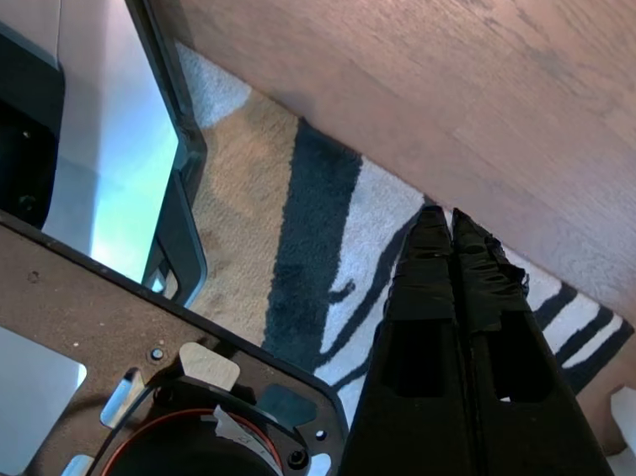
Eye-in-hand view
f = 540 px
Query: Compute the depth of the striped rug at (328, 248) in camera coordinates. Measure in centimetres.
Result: 74.5
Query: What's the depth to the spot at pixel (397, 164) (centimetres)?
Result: 70.2
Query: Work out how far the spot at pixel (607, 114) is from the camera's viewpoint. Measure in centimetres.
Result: 66.0
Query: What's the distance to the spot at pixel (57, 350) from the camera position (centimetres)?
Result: 27.3
